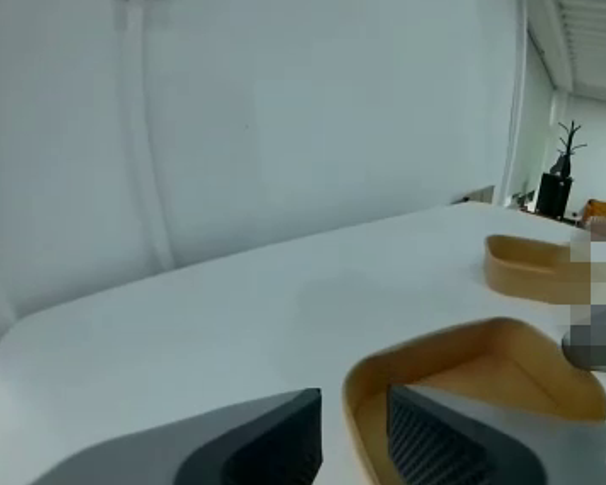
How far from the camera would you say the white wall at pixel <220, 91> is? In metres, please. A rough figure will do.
0.41 metres
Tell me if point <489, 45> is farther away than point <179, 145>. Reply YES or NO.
YES
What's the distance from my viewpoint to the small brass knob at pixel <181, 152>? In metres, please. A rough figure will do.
Can't see any small brass knob
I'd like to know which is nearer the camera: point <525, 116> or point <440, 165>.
Point <440, 165>
